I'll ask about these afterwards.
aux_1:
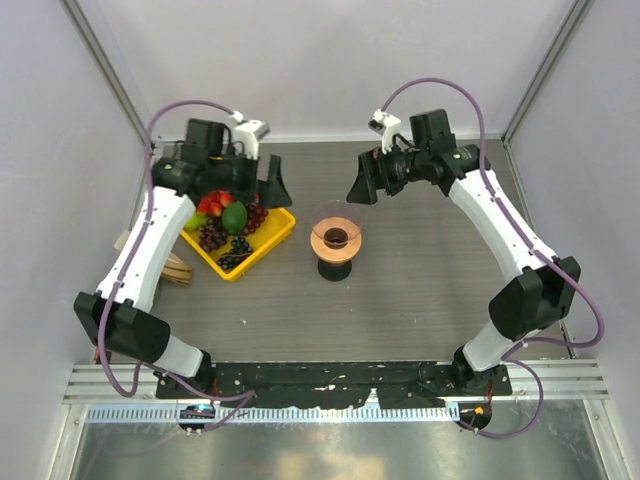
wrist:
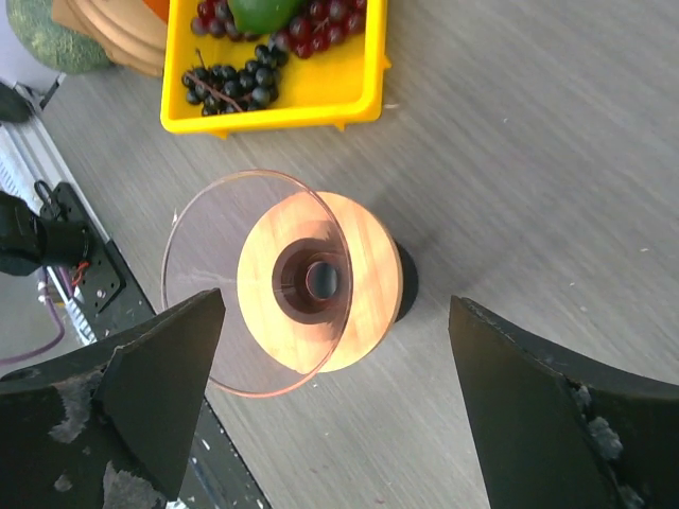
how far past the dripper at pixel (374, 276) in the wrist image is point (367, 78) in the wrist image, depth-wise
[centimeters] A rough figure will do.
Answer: 10 cm
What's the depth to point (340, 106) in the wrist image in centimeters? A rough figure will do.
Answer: 36 cm
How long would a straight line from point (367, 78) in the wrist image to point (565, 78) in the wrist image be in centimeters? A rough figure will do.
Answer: 17 cm
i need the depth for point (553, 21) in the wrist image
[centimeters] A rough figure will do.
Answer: 36 cm
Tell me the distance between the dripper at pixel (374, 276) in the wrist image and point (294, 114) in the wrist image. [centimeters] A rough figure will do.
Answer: 20 cm
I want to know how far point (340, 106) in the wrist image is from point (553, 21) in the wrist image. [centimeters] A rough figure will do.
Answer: 20 cm
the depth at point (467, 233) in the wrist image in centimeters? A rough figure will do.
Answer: 38 cm
